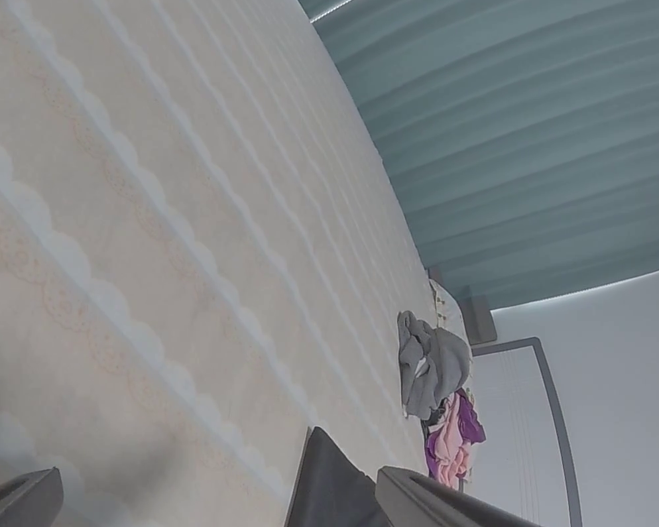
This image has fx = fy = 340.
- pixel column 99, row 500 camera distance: 9.9 cm
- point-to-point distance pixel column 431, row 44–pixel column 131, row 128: 154.5 cm
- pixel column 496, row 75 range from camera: 138.7 cm
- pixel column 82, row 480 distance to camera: 9.6 cm
